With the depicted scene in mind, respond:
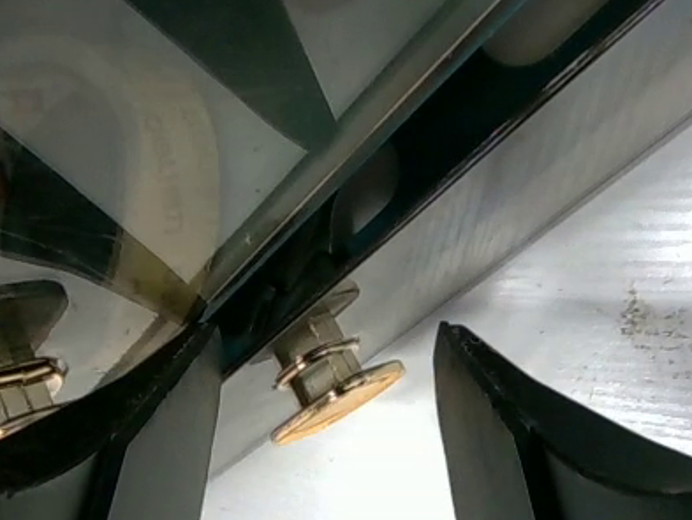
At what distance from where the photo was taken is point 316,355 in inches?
7.04

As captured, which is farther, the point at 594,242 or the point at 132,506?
the point at 594,242

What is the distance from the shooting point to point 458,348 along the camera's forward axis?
4.85 inches

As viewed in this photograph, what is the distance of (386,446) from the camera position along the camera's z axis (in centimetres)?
22.4

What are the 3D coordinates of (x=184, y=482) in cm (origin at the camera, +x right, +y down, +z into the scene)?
(-2.7, 3.7, 11.5)

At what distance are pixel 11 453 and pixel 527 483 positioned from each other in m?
0.06

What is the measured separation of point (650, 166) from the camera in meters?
0.17

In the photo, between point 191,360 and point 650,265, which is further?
point 650,265

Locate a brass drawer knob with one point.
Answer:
[340,402]

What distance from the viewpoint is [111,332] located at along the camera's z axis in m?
0.16

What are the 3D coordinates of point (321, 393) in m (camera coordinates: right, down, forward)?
(-0.006, 0.034, 0.179)

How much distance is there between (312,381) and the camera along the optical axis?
180 millimetres

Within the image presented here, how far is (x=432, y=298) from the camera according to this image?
0.20m

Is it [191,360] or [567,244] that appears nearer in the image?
[191,360]

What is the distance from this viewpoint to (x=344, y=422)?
23.4cm

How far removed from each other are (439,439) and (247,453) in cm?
8.3

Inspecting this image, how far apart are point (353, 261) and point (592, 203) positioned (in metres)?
0.06

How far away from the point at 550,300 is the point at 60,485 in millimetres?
146
